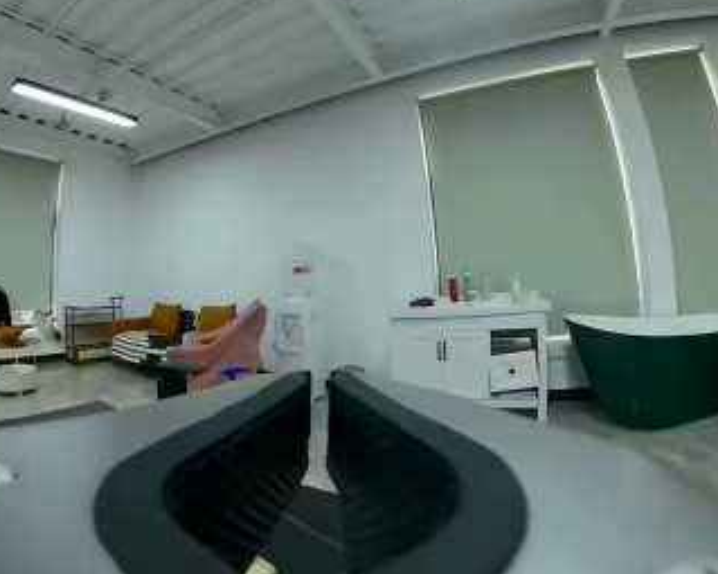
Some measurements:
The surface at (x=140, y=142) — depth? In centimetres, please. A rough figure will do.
359 cm
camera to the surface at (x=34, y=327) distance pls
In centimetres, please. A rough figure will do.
285 cm
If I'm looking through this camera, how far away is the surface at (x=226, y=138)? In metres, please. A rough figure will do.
3.29 m
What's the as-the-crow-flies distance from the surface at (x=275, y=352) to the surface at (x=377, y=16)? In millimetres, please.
2679 mm
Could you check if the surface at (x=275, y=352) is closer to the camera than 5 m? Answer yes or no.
yes
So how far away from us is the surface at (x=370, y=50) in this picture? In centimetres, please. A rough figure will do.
216 cm
